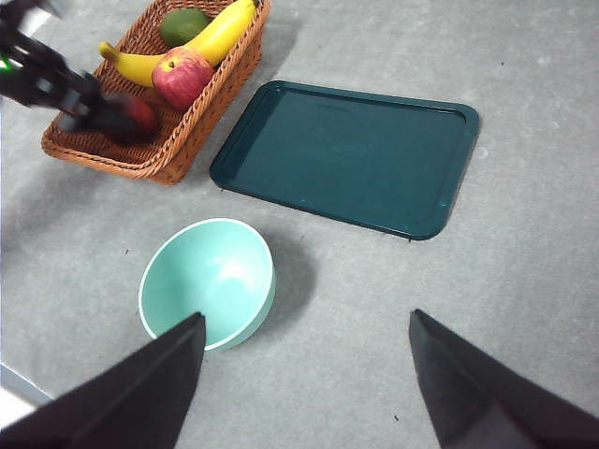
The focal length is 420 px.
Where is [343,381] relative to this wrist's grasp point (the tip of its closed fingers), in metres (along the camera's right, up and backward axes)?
(0.028, -0.098, -0.218)

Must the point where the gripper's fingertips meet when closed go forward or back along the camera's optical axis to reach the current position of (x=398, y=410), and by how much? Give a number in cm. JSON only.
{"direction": "forward", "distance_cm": 19.8}

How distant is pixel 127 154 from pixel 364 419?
40.8 centimetres

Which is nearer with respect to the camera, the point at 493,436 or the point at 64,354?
the point at 493,436

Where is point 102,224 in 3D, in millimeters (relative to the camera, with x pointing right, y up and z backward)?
(-239, -1, -496)

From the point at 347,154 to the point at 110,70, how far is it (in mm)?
332

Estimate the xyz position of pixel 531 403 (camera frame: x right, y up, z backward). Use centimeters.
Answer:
(3.9, -3.2, -7.4)

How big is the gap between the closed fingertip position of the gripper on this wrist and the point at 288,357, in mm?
254

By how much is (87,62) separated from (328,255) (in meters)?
0.551

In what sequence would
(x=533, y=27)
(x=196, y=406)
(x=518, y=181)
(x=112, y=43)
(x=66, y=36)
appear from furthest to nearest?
(x=66, y=36) > (x=112, y=43) > (x=533, y=27) > (x=518, y=181) > (x=196, y=406)

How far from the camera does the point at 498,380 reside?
82 millimetres

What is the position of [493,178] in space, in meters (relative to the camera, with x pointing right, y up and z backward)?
(0.176, 0.043, -0.399)

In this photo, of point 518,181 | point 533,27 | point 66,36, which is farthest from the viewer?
point 66,36

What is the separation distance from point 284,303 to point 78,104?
0.291 metres

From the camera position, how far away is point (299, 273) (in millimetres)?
400

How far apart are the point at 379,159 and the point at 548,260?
18.0 cm

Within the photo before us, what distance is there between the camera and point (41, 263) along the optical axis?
1.601 feet

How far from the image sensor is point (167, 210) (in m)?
0.482

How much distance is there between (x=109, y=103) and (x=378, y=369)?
0.392 metres

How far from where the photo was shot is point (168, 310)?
0.373 metres

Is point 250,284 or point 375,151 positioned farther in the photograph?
point 375,151

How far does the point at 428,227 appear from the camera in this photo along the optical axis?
0.382m

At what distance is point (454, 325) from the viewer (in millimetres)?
341

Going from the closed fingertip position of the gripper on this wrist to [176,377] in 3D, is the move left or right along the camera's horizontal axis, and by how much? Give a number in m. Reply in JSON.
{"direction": "left", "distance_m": 0.032}

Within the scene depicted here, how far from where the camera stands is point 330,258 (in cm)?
40.0

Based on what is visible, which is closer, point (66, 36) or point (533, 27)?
point (533, 27)

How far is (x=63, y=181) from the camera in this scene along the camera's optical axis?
0.551 m
